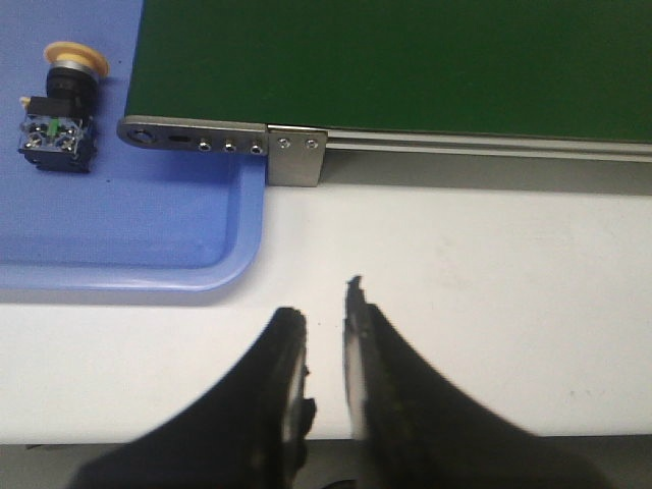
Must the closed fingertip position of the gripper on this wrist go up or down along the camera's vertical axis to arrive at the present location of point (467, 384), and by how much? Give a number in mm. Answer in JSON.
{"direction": "down", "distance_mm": 61}

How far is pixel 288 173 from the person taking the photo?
12.16 inches

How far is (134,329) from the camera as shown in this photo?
281mm

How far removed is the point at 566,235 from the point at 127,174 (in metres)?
0.289

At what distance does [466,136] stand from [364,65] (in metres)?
0.070

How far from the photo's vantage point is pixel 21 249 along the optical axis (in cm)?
29.2

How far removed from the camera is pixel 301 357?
10.0 centimetres

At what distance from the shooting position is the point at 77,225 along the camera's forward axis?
0.300m

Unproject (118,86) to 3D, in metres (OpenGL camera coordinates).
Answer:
(-0.138, 0.092, -0.336)

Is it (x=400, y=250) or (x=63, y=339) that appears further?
(x=400, y=250)

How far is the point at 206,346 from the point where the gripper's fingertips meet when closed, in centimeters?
18.3

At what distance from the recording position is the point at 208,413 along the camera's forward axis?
6.9 centimetres

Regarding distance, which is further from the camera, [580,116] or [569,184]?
[569,184]

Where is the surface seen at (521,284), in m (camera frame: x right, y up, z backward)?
(0.125, -0.039, -0.324)

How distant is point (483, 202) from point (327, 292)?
12.6 cm

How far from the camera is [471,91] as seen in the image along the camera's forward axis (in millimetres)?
288

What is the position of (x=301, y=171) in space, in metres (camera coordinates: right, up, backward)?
(-0.016, 0.032, -0.306)

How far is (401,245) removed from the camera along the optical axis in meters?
0.323

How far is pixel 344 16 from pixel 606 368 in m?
0.265

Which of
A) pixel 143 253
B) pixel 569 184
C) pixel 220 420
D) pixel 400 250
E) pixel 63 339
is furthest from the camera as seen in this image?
pixel 569 184

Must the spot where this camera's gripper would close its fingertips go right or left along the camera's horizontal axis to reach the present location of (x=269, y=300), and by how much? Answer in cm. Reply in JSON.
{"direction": "left", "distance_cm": 3.3}

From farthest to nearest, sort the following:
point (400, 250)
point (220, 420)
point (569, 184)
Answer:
point (569, 184), point (400, 250), point (220, 420)

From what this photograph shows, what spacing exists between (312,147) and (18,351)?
19.2cm

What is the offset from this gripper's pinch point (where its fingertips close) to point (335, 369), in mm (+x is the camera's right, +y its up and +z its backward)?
(6, -50, -173)

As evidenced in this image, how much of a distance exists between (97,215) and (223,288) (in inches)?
3.50

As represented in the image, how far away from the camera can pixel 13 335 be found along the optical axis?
0.896 ft

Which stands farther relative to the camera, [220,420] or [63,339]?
[63,339]
